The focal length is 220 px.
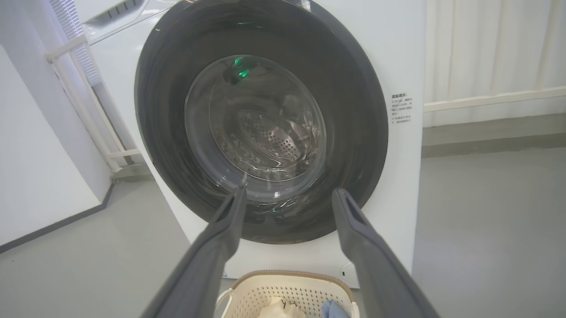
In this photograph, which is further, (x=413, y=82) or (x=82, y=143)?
(x=82, y=143)

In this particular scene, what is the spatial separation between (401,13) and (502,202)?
0.791 metres

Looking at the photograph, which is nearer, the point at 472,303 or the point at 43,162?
the point at 472,303

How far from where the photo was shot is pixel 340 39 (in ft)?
0.899

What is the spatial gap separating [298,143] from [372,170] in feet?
0.503

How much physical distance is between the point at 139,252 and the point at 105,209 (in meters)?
0.724

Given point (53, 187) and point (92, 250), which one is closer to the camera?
point (92, 250)

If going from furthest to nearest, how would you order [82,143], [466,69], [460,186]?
[82,143], [466,69], [460,186]

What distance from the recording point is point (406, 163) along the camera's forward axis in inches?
14.22

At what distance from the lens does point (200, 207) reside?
0.482 meters

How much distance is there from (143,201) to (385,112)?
4.722ft

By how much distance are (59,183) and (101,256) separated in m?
0.675

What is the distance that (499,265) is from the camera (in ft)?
1.689

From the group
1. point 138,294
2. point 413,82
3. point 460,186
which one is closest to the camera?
point 413,82

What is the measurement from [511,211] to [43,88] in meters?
2.262

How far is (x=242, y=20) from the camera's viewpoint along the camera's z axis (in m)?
0.302

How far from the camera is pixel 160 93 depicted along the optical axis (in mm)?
394

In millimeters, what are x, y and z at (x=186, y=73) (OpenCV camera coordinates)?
(-168, -152, 378)

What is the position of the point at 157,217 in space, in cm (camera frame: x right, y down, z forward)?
(-64.3, 29.7, 111.0)

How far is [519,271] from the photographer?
0.488 m

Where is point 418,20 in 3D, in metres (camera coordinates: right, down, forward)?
(0.178, -0.182, 0.273)

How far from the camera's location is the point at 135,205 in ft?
4.231

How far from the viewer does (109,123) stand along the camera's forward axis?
1526 millimetres
